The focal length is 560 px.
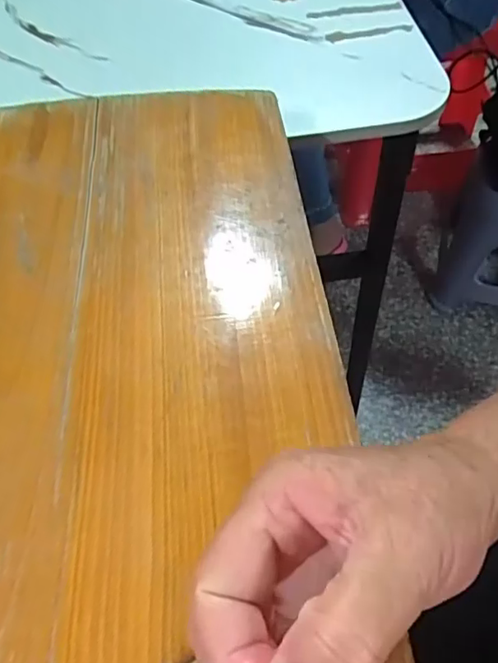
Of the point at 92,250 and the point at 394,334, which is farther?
the point at 394,334

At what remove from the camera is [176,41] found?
71.6cm

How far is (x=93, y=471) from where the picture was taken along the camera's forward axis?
276 mm

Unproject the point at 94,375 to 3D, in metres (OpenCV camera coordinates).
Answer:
(-0.082, 0.024, 0.305)

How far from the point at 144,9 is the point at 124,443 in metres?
0.619

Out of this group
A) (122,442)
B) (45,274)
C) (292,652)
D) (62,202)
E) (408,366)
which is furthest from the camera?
(408,366)

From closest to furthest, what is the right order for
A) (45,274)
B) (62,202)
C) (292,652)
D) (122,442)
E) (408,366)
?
(292,652), (122,442), (45,274), (62,202), (408,366)

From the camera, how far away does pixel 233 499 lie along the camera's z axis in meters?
0.267

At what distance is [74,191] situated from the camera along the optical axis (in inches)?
15.11

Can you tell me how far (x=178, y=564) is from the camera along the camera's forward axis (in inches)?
9.91

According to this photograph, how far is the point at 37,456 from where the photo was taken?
28.2 cm

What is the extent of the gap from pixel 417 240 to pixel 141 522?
1195 mm

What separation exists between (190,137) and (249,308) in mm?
157

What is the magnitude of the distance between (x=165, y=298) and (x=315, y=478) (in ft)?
0.597

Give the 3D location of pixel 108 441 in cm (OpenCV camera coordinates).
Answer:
(-6.9, 5.5, 28.4)

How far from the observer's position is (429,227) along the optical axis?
1.339 metres

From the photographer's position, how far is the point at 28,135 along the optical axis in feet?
1.375

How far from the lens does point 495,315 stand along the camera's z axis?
119.6cm

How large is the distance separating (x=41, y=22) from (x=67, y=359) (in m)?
0.709

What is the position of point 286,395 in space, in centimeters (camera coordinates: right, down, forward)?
(2.0, 3.4, 29.6)

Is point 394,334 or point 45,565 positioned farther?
point 394,334

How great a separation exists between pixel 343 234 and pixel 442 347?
337mm

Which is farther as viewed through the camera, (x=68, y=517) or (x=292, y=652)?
(x=68, y=517)
